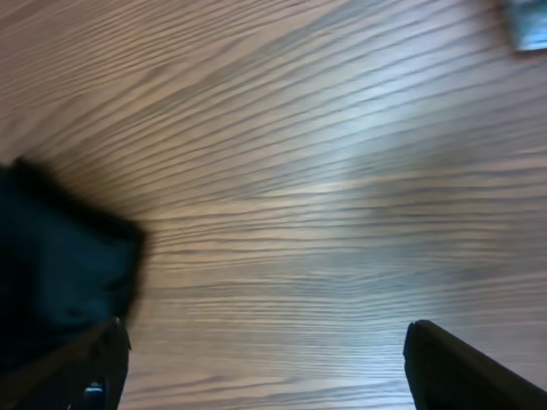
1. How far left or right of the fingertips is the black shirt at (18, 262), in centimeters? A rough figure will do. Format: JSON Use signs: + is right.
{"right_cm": -23}
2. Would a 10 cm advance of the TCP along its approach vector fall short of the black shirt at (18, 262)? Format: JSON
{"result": true}
